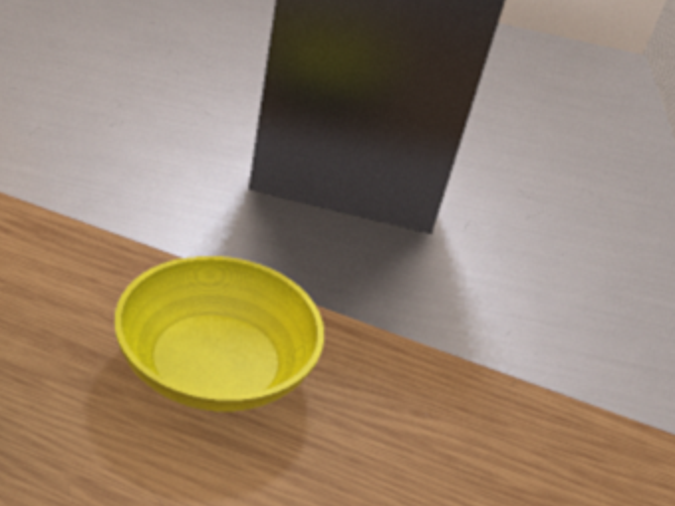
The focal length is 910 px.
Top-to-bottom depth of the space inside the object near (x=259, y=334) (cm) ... 2
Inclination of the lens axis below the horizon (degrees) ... 37
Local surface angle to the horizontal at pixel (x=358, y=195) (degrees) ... 90
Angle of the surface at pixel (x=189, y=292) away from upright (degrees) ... 41
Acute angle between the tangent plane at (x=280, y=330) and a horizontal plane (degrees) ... 43
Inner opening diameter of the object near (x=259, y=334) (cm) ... 8
